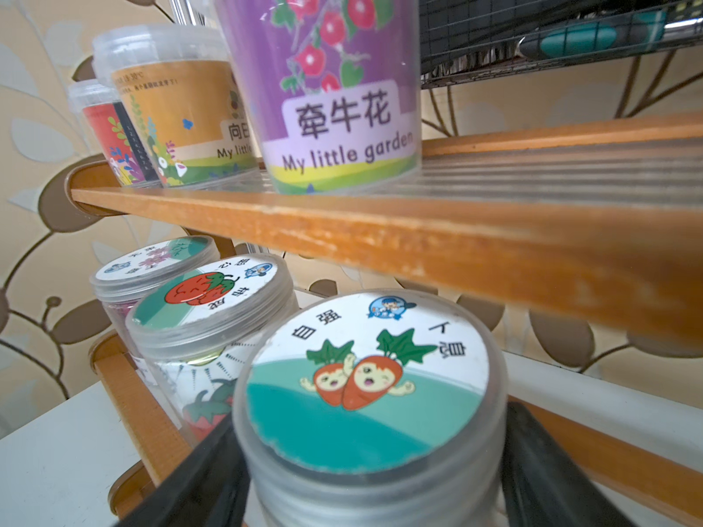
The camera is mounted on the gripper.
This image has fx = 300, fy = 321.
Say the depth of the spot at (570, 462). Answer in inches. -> 2.6 inches
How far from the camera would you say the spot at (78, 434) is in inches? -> 17.5 inches
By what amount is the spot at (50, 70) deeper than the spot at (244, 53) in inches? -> 15.8 inches
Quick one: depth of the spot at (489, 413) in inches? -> 2.7 inches
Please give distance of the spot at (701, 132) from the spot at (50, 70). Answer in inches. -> 28.7 inches
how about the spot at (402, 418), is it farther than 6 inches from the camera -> nope
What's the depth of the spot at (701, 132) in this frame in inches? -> 2.8 inches
